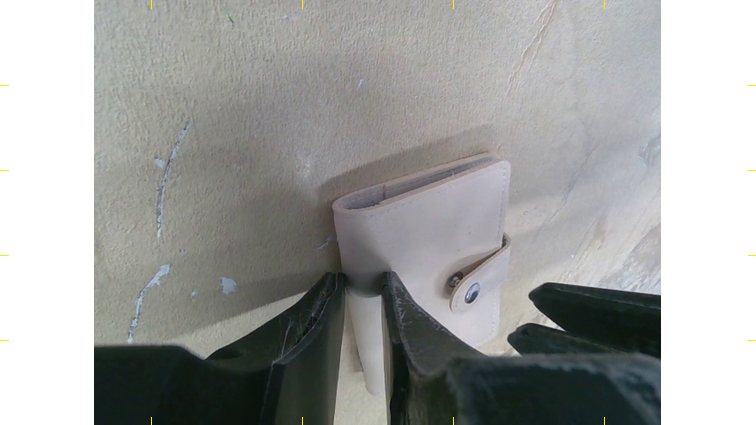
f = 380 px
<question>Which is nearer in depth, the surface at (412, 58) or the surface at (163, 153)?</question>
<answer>the surface at (163, 153)</answer>
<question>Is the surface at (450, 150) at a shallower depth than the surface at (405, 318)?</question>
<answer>no</answer>
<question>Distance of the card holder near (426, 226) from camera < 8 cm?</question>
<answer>no</answer>
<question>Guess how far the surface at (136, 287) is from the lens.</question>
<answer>~11.5 cm</answer>
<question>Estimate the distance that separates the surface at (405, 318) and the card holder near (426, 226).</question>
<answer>~5.6 cm</answer>
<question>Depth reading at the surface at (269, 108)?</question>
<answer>~11.2 cm</answer>
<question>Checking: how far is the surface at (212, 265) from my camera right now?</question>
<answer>~12.4 cm</answer>
